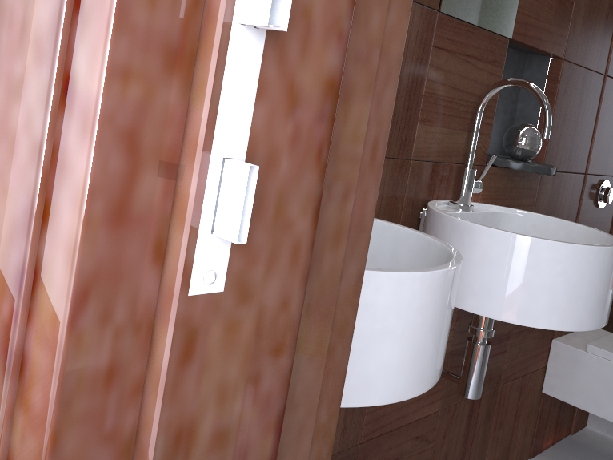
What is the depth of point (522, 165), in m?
1.871
